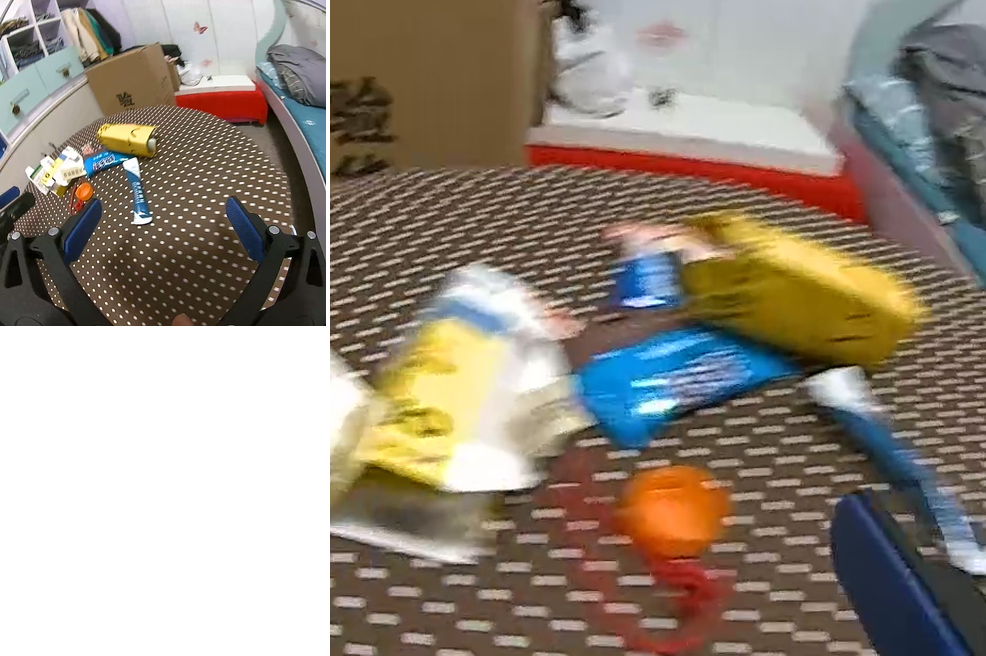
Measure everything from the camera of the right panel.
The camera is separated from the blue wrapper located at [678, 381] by 242 mm.
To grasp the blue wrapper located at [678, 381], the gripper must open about 34 mm.
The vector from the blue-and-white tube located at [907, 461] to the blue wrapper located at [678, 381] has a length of 96 mm.
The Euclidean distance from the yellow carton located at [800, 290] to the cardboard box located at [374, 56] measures 747 mm.
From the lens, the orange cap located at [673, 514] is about 202 mm away.
